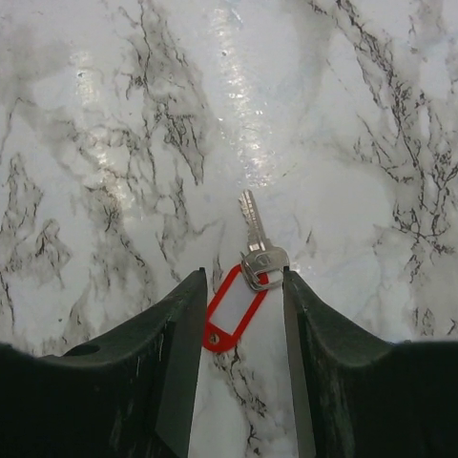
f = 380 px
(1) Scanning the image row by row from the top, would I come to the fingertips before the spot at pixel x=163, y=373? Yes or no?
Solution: Yes.
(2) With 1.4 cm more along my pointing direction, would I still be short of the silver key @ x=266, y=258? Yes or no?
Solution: Yes.
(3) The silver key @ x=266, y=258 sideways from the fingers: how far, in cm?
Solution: 1.0 cm to the right.
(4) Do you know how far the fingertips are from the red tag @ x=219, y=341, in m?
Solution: 0.056 m.
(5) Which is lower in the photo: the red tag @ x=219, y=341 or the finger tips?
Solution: The red tag @ x=219, y=341.
